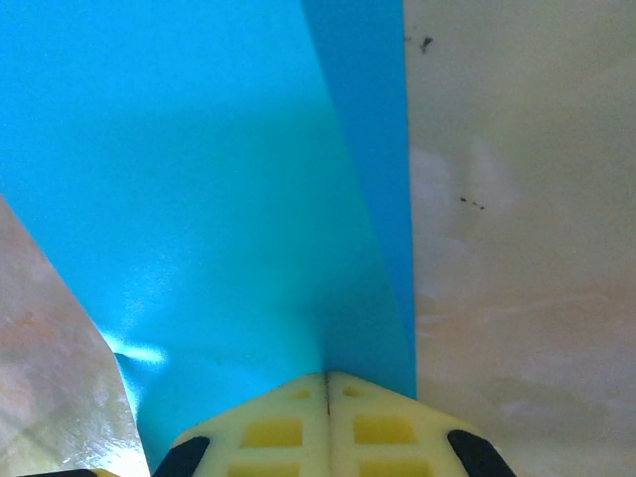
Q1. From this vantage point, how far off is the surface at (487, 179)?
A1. ~6.8 centimeters

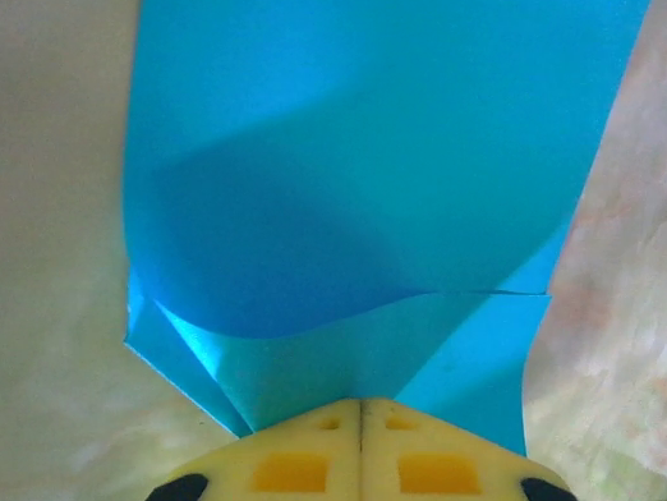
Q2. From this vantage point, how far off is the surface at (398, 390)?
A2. ~10.0 centimeters

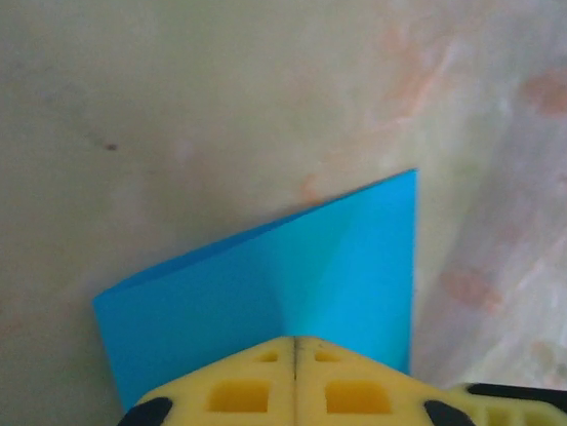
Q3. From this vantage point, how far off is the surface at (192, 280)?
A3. ~8.1 centimeters

